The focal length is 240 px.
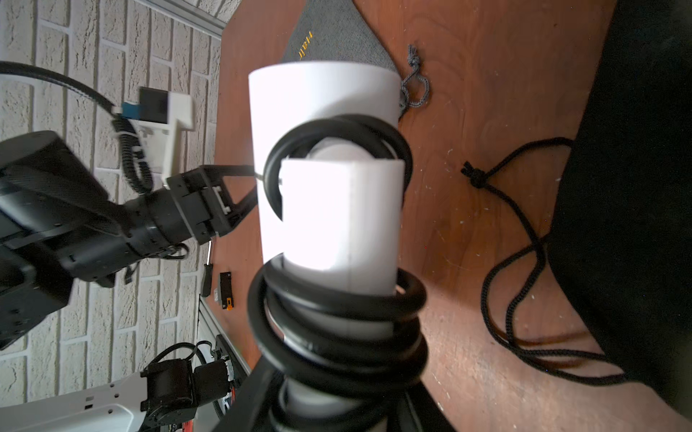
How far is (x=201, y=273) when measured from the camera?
72.5cm

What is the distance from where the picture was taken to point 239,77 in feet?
1.694

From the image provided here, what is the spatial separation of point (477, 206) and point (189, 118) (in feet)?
0.883

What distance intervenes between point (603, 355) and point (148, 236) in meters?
0.331

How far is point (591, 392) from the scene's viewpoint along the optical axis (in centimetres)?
12.1

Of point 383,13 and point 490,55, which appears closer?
point 490,55

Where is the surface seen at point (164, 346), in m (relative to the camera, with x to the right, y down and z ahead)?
(-0.476, 0.352, 0.680)

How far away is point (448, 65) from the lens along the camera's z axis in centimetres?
17.7

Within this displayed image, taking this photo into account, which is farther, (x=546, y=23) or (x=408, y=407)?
(x=546, y=23)

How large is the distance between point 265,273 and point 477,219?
0.147 m

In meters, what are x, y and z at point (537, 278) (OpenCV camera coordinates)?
(0.115, 0.035, 0.137)

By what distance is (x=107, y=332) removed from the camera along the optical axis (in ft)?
1.964

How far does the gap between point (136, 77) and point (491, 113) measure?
2.567 feet

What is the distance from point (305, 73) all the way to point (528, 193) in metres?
0.142

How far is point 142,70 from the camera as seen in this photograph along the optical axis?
607 millimetres

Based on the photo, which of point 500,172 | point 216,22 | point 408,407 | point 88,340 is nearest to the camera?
point 408,407

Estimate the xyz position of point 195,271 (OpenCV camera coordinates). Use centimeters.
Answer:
(-40.8, 16.4, 71.4)

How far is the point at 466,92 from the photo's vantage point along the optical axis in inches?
6.58

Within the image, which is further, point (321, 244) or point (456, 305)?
point (456, 305)

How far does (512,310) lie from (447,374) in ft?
0.218

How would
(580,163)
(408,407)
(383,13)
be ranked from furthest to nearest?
(383,13), (580,163), (408,407)

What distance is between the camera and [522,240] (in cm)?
14.2

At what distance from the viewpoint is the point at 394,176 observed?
64 mm
